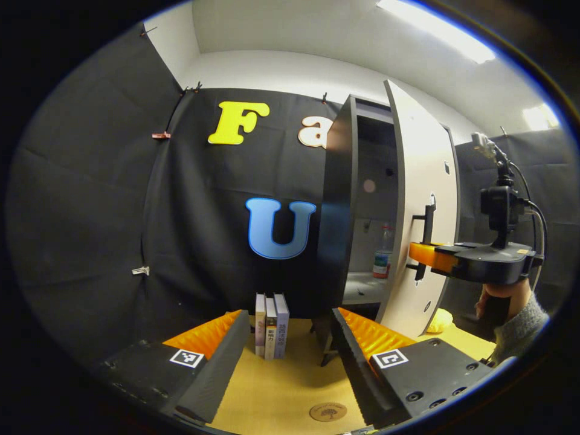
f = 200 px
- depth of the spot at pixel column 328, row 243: 0.582 meters
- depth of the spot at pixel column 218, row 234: 0.832 meters
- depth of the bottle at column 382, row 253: 0.554 meters
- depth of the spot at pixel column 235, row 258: 0.846 meters
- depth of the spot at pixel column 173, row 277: 0.779 meters
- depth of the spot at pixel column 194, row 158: 0.806 meters
